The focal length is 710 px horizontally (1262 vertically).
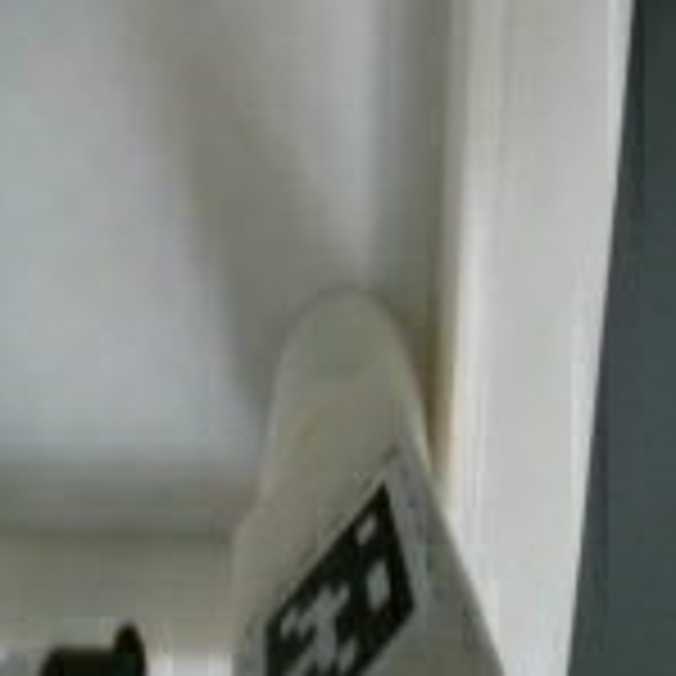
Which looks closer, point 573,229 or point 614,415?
point 573,229

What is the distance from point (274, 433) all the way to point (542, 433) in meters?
0.051

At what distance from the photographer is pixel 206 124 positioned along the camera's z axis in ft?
0.481

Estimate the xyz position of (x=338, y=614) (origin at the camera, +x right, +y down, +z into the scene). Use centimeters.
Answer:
(0.0, 2.0, 9.2)

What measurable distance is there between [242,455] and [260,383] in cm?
1.1

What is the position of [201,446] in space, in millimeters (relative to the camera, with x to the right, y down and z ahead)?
(-30, 13, 161)

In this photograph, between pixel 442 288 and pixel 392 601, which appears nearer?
pixel 392 601

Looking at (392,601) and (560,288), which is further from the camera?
(560,288)

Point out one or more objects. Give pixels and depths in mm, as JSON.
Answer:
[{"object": "tagged leg", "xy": [342, 569], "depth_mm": 96}]

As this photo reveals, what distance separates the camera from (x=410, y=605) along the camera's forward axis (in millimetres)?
83

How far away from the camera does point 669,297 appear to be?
6.17 inches

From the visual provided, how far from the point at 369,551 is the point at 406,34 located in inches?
2.74

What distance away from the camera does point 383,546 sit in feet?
0.305

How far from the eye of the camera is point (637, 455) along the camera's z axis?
0.165 m

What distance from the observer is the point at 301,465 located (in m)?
0.119

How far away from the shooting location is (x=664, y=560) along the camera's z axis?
0.559 ft

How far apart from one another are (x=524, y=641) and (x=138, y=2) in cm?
10.3

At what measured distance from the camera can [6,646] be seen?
0.145 metres
